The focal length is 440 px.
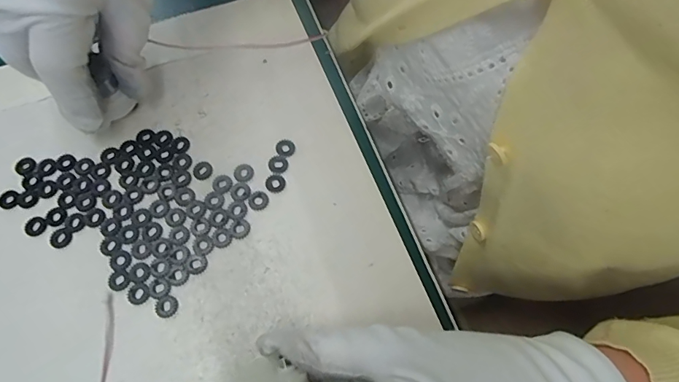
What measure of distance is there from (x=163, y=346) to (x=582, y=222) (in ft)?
0.654

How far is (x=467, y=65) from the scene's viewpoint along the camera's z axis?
20.2 centimetres

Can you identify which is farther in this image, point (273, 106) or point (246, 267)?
point (273, 106)

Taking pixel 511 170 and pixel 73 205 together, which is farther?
pixel 73 205

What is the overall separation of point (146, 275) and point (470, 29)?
0.634 feet

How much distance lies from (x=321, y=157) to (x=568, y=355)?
0.486 ft

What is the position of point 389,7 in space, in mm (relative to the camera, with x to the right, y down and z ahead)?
(25, -92, 220)

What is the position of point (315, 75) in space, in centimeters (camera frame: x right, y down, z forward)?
(-1.5, -7.1, 26.5)

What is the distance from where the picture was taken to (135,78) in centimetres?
23.2

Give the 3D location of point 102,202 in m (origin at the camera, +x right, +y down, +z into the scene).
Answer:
(-0.128, 0.006, 0.231)

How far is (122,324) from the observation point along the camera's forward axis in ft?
0.680

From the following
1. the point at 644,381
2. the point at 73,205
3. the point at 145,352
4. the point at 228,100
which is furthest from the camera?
the point at 228,100

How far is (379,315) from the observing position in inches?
8.20

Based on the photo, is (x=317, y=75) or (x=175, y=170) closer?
(x=175, y=170)

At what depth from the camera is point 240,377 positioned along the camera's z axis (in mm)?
200

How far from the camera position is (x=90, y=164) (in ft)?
0.786

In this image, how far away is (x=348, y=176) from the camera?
24.2 cm

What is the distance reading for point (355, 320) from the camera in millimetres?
208

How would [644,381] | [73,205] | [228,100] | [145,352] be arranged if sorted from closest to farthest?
1. [644,381]
2. [145,352]
3. [73,205]
4. [228,100]

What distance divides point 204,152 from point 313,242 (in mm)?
81

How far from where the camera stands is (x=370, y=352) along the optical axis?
177 mm

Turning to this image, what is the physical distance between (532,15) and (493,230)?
0.375ft
